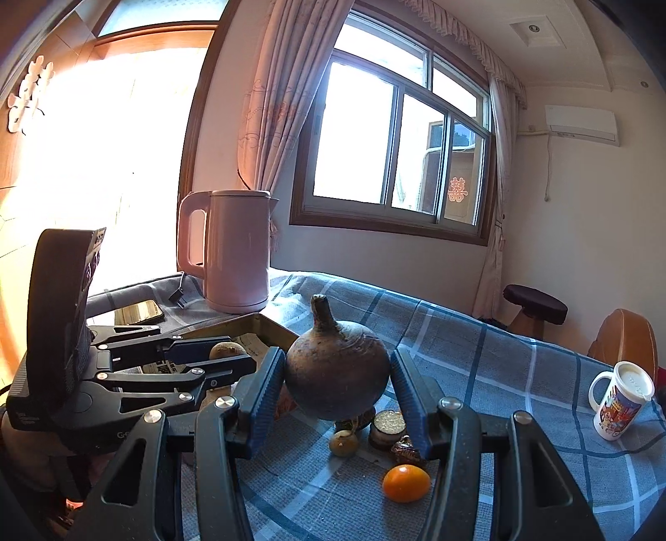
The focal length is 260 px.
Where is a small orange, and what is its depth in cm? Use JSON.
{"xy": [406, 483], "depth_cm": 15.2}
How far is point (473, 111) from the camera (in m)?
1.738
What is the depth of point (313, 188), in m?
1.260
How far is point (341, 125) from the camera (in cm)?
123.6
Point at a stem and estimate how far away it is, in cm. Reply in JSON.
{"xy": [324, 322], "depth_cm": 10.9}
